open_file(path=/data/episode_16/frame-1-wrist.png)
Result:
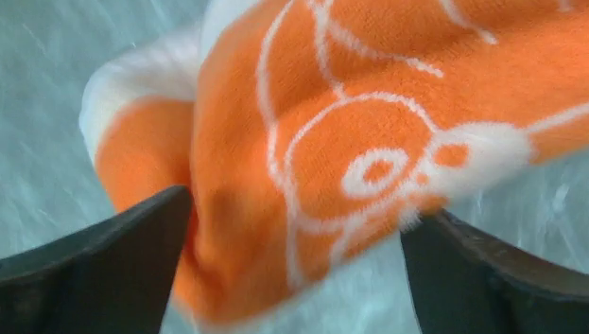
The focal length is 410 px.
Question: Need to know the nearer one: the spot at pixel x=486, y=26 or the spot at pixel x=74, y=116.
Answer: The spot at pixel x=486, y=26

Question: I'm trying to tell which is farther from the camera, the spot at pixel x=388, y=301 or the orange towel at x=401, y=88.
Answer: The spot at pixel x=388, y=301

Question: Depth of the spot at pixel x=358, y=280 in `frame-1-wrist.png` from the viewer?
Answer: 11 in

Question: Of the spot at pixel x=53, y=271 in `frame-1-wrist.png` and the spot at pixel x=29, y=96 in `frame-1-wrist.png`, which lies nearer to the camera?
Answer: The spot at pixel x=53, y=271 in `frame-1-wrist.png`

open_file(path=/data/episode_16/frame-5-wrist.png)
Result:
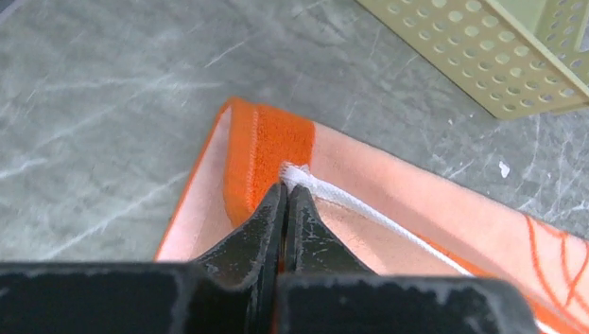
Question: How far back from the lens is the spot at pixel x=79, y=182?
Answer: 8 in

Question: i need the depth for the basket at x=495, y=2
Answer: 9 in

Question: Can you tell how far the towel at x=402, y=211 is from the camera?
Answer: 10 in

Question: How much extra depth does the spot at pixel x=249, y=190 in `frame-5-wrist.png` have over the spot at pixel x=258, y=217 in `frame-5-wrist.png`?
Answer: 4 in

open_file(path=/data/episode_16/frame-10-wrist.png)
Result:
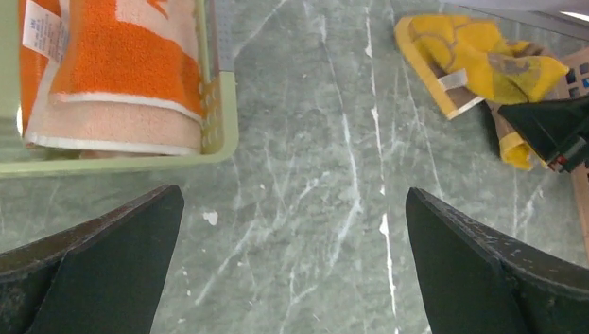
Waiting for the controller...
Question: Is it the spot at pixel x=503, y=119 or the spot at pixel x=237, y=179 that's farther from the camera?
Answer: The spot at pixel x=503, y=119

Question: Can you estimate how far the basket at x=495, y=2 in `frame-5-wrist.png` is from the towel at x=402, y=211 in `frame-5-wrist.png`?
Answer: 5 in

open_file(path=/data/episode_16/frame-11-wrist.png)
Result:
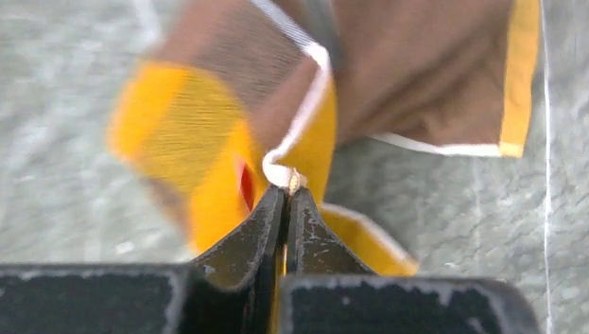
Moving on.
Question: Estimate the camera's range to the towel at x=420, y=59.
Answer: 9 in

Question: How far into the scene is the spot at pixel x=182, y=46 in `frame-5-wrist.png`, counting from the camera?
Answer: 10 in

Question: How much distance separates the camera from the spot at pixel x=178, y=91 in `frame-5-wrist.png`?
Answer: 9 in

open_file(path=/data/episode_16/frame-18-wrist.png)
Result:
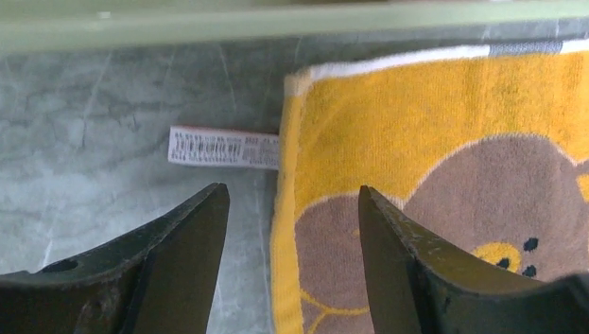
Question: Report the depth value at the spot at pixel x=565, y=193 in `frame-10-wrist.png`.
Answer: 22 in

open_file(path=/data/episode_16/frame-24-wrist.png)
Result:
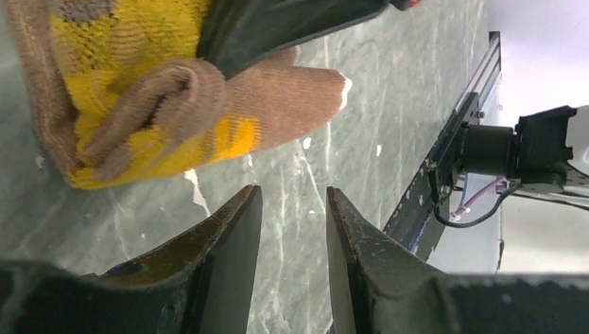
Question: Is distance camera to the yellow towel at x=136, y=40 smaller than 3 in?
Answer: No

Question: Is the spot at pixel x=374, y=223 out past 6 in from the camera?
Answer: Yes

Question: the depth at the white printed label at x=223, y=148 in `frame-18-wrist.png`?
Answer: 7 in

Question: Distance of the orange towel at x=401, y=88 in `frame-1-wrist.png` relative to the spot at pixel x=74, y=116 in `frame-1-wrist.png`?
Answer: 11 in

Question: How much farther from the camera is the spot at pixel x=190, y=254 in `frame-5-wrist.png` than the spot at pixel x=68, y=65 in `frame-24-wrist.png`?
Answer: 4 in

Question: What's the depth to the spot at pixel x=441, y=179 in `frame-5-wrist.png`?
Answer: 11 in

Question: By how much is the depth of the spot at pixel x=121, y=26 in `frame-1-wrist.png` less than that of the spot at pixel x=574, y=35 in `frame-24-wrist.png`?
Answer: 13 in

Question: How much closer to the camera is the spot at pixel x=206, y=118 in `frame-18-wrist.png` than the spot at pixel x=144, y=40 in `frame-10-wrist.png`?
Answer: 3 in

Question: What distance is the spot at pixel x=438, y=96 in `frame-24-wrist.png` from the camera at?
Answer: 18 in

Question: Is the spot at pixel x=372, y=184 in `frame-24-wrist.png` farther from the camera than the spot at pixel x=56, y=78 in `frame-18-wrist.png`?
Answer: Yes

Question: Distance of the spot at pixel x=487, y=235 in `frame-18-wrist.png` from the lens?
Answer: 9 in

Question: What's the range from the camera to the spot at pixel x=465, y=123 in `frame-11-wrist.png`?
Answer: 9 in

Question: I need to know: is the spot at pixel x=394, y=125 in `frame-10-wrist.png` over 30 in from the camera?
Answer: No

